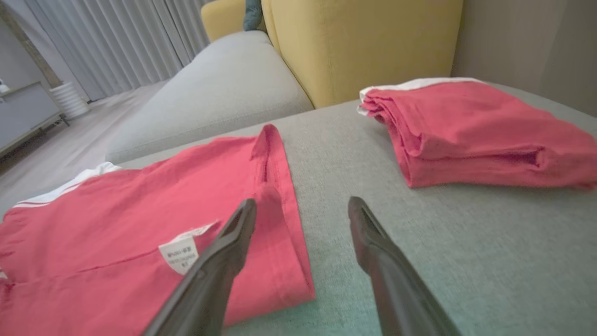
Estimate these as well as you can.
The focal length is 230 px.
measured depth of the spot at (x=83, y=81): 314.8cm
depth margin the spot at (x=89, y=44) over the spot at (x=300, y=206): 270.0cm
the spot at (x=381, y=28) depth: 42.8cm
estimated depth of the spot at (x=167, y=213): 22.8cm
depth reading for the spot at (x=301, y=117): 36.6cm
the spot at (x=220, y=62) distance from lens: 102.5cm
estimated 3D distance, the spot at (x=167, y=213) to the spot at (x=220, y=62): 101.3cm
distance between the spot at (x=83, y=81) and the spot at (x=300, y=206): 452.8cm
